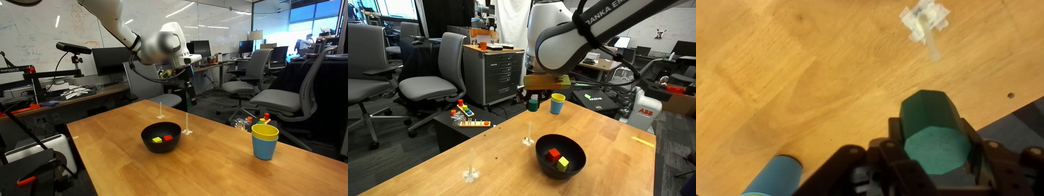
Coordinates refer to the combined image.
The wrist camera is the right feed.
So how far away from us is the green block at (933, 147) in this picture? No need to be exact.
roughly 13 cm
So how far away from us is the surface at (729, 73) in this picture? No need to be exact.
roughly 33 cm
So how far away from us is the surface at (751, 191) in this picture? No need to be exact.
roughly 33 cm
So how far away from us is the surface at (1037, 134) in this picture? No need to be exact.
roughly 107 cm
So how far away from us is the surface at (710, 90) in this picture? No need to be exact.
roughly 35 cm
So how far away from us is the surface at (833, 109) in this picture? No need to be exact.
roughly 34 cm
